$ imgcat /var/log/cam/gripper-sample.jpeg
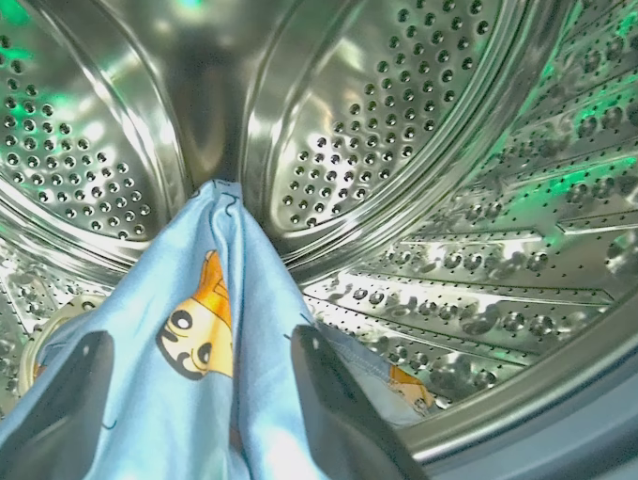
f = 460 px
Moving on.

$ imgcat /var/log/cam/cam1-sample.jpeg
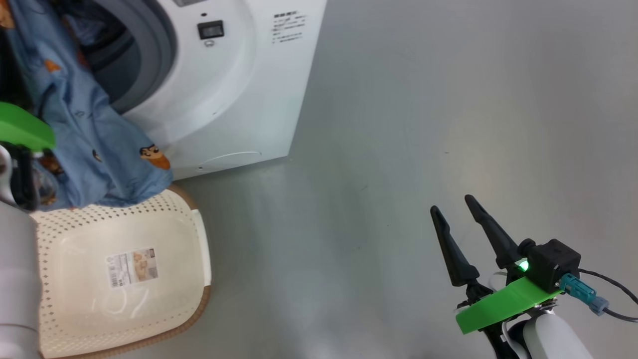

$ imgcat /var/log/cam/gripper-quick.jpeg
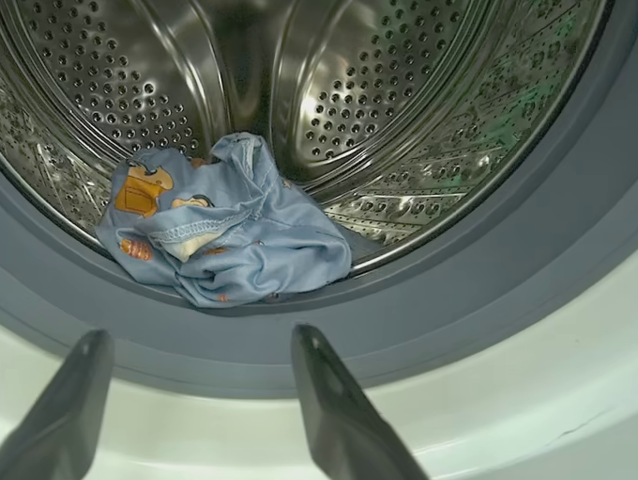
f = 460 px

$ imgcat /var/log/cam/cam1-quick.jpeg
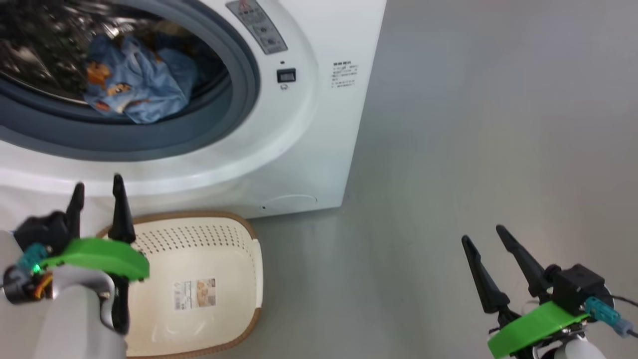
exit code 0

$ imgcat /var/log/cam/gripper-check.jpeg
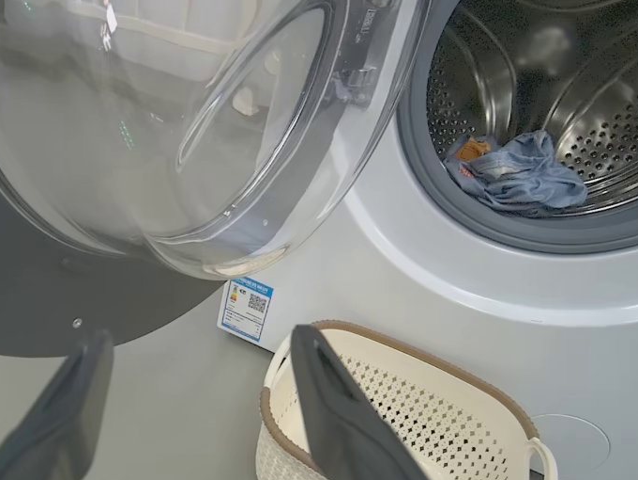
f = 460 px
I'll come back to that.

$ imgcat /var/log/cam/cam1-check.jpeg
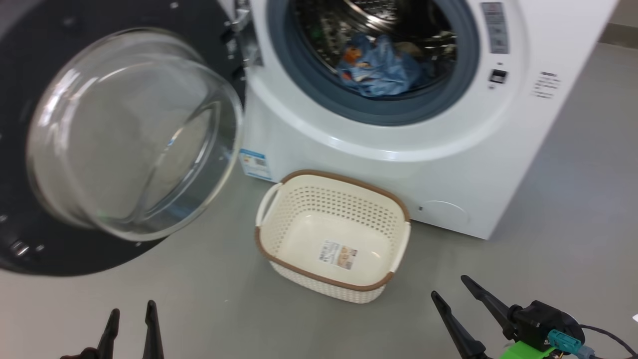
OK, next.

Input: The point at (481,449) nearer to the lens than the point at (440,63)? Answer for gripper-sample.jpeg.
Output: yes
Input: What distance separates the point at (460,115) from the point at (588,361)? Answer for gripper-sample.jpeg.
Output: around 10.6 inches
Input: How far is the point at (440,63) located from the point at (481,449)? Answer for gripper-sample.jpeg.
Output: around 11.7 inches
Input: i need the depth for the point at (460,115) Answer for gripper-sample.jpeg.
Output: around 16.2 inches
